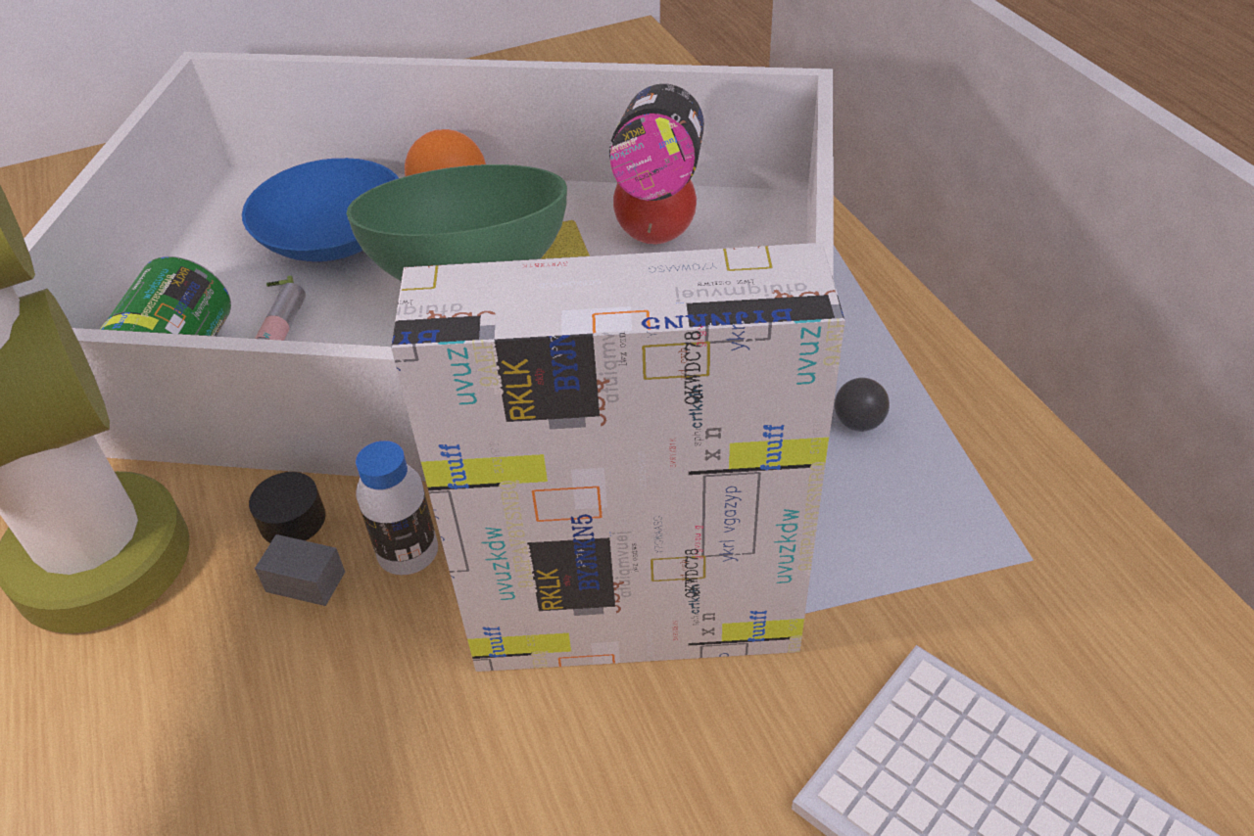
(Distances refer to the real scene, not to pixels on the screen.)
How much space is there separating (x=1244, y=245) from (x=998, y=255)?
0.30 meters

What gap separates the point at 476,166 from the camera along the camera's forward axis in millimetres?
908

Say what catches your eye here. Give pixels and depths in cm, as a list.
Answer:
- ball (861, 404): 77.8 cm
- battery (282, 312): 89.5 cm

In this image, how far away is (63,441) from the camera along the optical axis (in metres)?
0.63

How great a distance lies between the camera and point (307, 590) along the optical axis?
2.321 feet

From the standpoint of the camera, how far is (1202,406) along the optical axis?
912 millimetres

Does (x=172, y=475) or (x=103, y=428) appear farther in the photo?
(x=172, y=475)

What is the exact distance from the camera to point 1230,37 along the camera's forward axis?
275.5 cm

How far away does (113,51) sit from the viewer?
3.555 feet

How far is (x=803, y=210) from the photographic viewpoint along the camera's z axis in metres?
1.00

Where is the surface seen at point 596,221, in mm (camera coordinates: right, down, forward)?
(-28, -181, 1000)

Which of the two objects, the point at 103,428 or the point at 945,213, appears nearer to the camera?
the point at 103,428

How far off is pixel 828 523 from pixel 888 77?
0.65m

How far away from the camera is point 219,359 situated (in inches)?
28.51

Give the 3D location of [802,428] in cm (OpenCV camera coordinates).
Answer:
(8.6, 0.5, 53.1)

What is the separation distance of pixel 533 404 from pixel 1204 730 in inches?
17.32

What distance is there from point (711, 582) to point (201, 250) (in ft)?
2.06

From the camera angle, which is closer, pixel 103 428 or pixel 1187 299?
pixel 103 428
